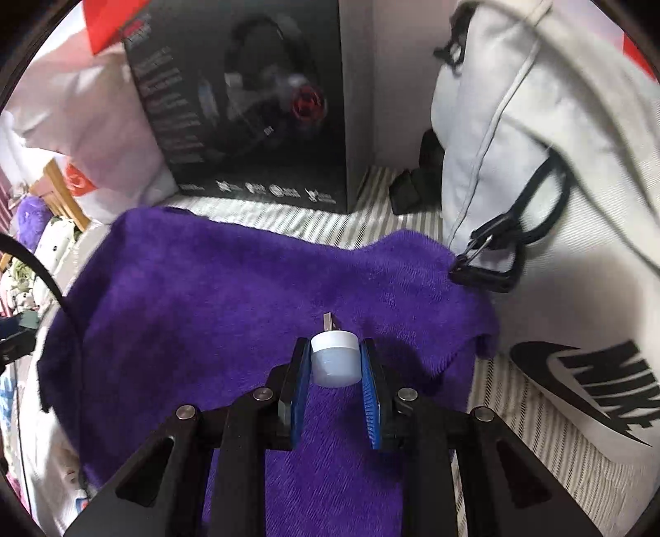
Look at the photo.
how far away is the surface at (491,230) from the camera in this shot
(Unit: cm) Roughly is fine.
approximately 8 cm

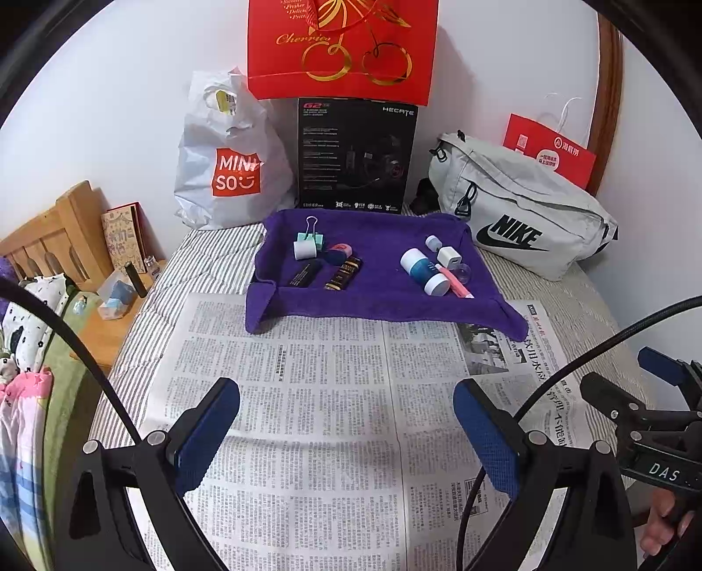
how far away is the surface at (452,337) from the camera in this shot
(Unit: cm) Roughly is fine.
approximately 32 cm

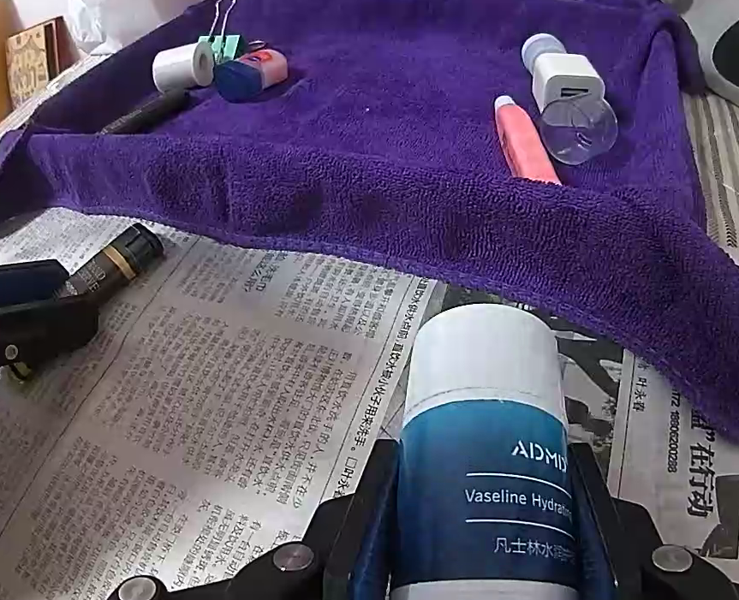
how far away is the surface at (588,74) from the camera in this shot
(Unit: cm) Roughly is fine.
approximately 20 cm

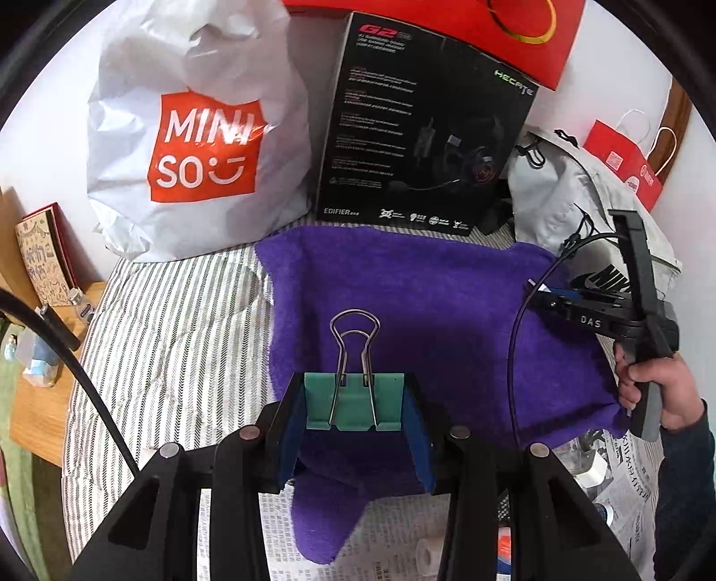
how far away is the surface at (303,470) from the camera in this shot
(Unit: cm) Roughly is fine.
approximately 12 cm

